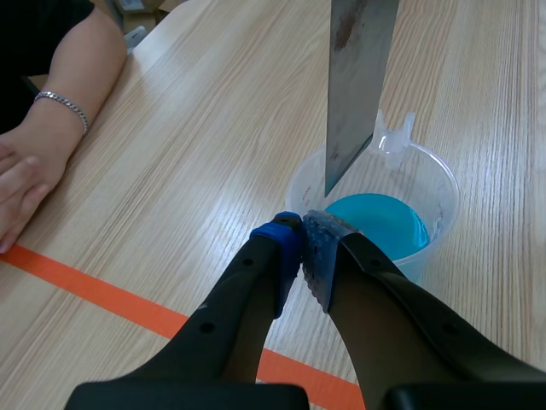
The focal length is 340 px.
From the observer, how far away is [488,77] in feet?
1.118

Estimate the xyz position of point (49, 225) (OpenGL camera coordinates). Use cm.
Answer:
(-24.4, -1.5, -35.8)

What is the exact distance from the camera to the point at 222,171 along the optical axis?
1.136 feet

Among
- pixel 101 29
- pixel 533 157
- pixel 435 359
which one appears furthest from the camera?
pixel 101 29

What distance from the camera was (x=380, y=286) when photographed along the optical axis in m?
0.078

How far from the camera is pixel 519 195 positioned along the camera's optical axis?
0.261 metres

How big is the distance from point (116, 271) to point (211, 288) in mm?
98

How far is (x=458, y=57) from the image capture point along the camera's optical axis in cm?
36.7

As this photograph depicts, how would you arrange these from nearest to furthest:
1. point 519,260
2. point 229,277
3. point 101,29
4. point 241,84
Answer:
point 229,277 < point 519,260 < point 241,84 < point 101,29

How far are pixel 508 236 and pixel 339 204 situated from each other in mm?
125

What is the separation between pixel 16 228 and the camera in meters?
0.336

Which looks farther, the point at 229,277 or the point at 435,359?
the point at 229,277

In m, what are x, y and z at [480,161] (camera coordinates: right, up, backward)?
(0.176, 0.043, -0.286)

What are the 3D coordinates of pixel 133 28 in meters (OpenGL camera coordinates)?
(-0.848, 1.087, -1.976)

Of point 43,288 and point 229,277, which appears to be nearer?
point 229,277

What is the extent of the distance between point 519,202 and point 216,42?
1.466ft

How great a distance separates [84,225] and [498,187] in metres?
0.387

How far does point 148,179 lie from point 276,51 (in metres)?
0.246

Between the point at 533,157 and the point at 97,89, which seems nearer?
the point at 533,157

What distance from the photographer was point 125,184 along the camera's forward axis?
0.367m

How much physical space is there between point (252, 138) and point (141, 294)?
19.1 centimetres

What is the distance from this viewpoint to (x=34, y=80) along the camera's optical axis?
501mm

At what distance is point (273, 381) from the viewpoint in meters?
0.224
